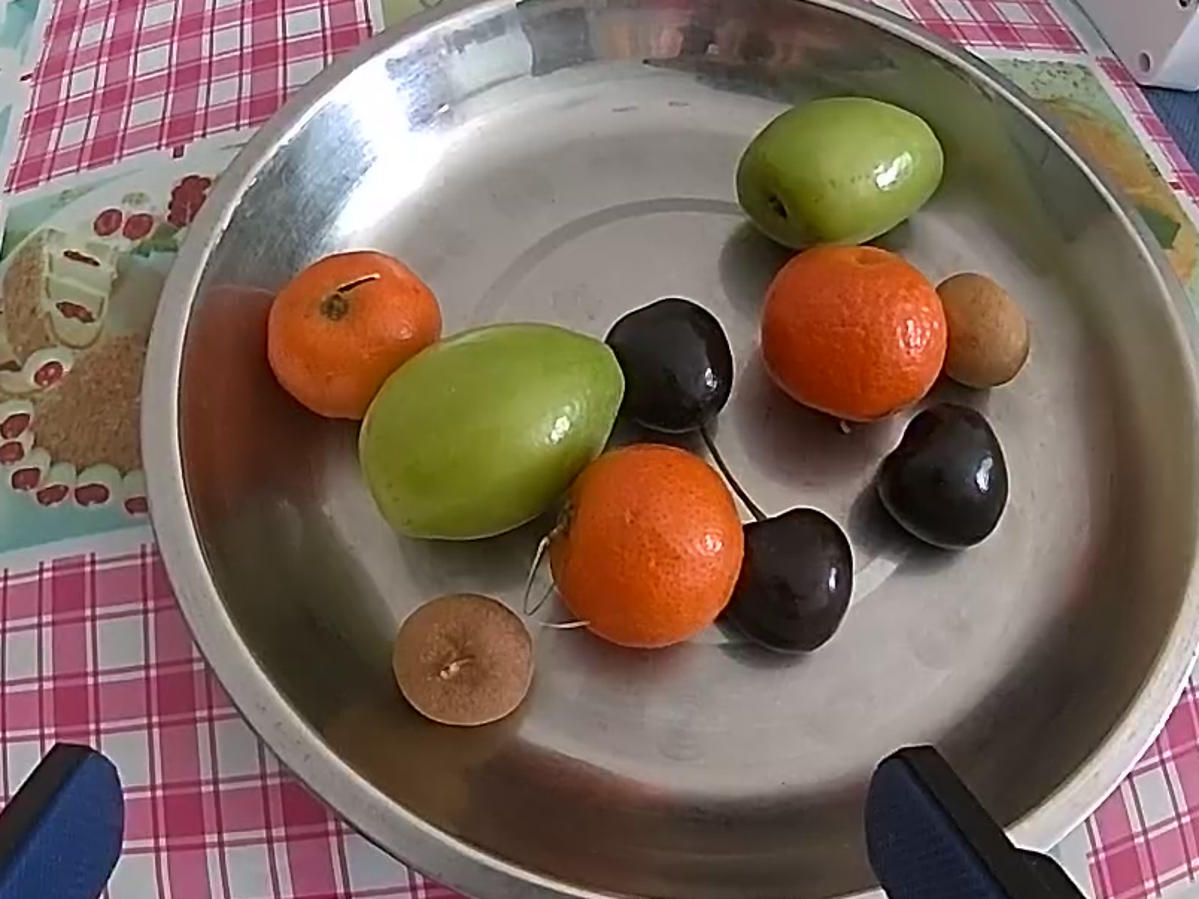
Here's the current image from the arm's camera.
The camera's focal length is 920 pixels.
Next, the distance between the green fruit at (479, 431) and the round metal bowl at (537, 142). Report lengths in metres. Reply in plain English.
Straight-line distance, the green fruit at (479, 431) to the round metal bowl at (537, 142): 0.105 m.
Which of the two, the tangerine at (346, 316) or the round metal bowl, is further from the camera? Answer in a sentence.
Of the two, the tangerine at (346, 316) and the round metal bowl, the farther is the round metal bowl.
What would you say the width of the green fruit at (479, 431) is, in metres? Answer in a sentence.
The real width of the green fruit at (479, 431) is roughly 0.053 m.
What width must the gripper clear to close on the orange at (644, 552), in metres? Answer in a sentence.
The real-world width of the orange at (644, 552) is close to 0.033 m.
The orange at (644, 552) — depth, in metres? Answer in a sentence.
The depth of the orange at (644, 552) is 0.155 m.
